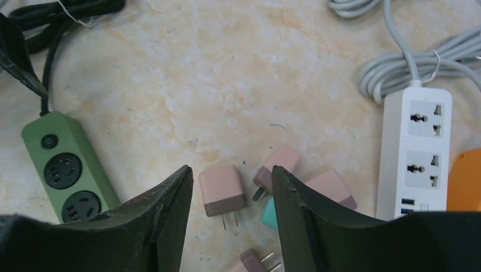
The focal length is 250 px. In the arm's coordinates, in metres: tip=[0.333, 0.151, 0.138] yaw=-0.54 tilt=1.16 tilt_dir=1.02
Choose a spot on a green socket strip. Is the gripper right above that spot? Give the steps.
Green socket strip: pixel (80, 192)
Spot straight below the gripper: (231, 187)
Gap right in the image: about -0.146 m
Gap up in the image: about -0.007 m
Image right, in the arm's axes = (cos(yaw), sin(yaw)) = (cos(-0.54), sin(-0.54)) = (0.858, -0.514)
Image up, in the arm's axes = (-sin(yaw), cos(yaw)) = (0.514, 0.858)
Move = gap right * image right + gap up * image up = -0.146 * (0.858, -0.514) + (-0.007) * (0.514, 0.858) = (-0.129, 0.069) m
Goal = tip + move = (0.333, 0.151) + (-0.129, 0.069) = (0.204, 0.220) m
Distance to move = sqrt((-0.129)^2 + 0.069^2) = 0.146 m
Lined up (within 0.02 m)? 0.146 >= 0.02, so no
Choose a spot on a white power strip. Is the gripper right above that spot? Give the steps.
White power strip: pixel (418, 107)
Spot straight below the gripper: (231, 187)
Gap right in the image: about 0.180 m
Gap up in the image: about 0.074 m
Image right, in the arm's axes = (cos(yaw), sin(yaw)) = (cos(-0.54), sin(-0.54)) = (0.858, -0.514)
Image up, in the arm's axes = (-sin(yaw), cos(yaw)) = (0.514, 0.858)
Move = gap right * image right + gap up * image up = 0.180 * (0.858, -0.514) + 0.074 * (0.514, 0.858) = (0.192, -0.029) m
Goal = tip + move = (0.333, 0.151) + (0.192, -0.029) = (0.525, 0.122) m
Distance to move = sqrt(0.192^2 + (-0.029)^2) = 0.194 m
Lined up (within 0.02 m)? 0.194 >= 0.02, so no
